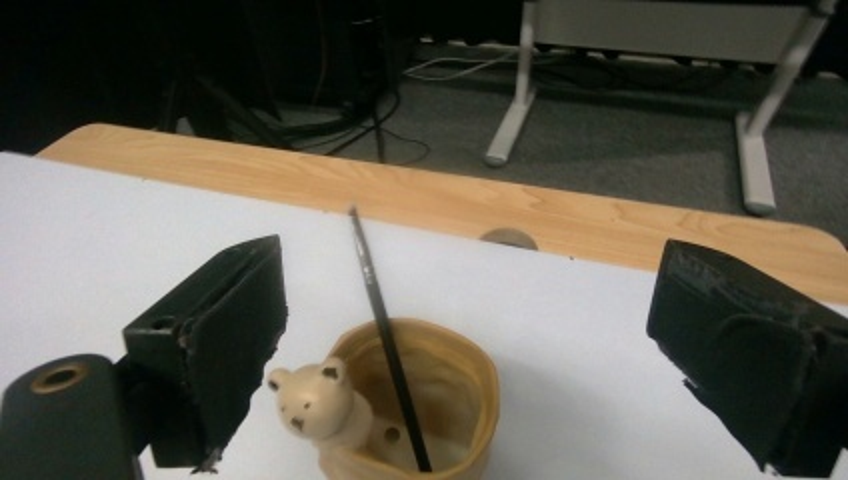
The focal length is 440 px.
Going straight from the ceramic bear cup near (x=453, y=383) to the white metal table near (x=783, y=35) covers 156.8 cm.
